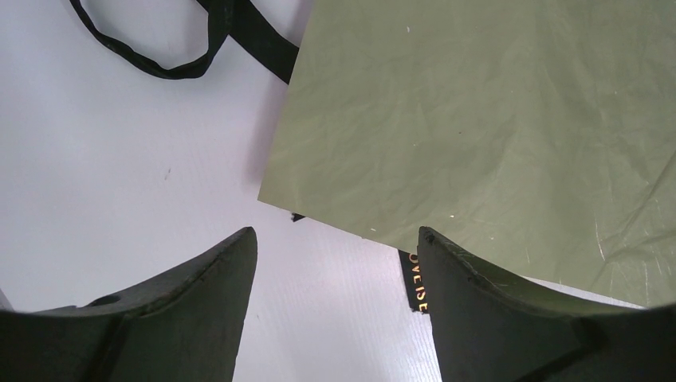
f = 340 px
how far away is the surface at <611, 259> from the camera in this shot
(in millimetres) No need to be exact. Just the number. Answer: 260
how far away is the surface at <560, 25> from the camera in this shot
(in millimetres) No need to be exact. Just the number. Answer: 205
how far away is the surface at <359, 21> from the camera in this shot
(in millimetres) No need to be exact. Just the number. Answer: 204
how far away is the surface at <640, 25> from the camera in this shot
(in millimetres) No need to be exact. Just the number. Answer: 208
